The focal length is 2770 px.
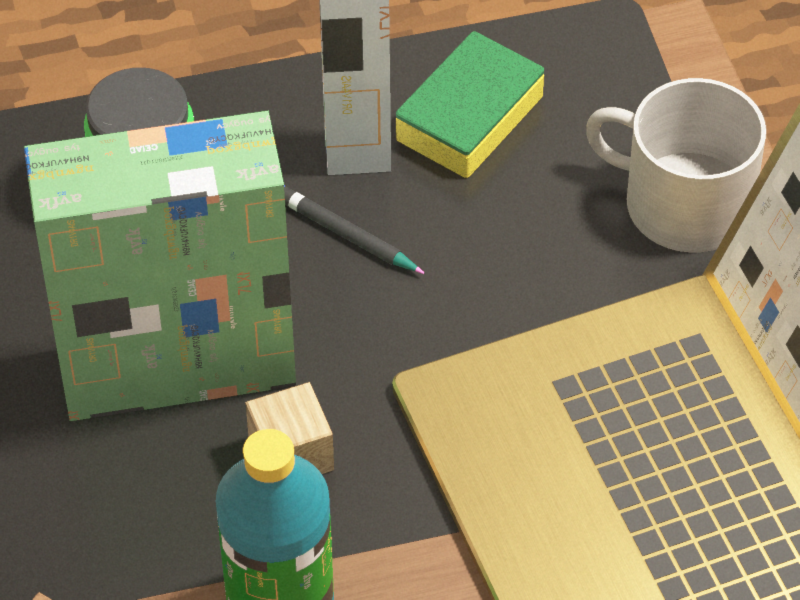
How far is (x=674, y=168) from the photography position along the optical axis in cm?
200.6

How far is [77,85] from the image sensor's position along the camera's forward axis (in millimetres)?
3102

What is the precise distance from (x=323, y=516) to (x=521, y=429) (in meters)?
0.220

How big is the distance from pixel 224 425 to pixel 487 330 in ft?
0.644

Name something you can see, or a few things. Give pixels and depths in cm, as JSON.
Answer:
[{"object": "box", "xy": [165, 263], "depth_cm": 176.2}, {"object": "sponge", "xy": [469, 104], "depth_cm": 200.7}]

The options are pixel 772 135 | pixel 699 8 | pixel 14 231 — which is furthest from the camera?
pixel 772 135

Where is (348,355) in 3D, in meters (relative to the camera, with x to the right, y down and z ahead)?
(-0.036, 0.038, 1.912)

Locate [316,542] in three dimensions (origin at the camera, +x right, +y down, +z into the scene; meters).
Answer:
(-0.051, 0.148, 1.695)

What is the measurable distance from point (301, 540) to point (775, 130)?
1.495 metres

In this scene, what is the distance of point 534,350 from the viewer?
74.76 inches

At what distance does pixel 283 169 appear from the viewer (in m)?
2.012

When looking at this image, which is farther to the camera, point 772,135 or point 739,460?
point 772,135

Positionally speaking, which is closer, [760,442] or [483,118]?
[760,442]

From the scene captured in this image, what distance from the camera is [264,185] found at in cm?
172.1

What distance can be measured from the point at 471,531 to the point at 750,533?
0.182 metres

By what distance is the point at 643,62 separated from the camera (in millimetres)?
2073

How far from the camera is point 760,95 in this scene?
121.57 inches

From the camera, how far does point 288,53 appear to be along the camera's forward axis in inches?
123.21
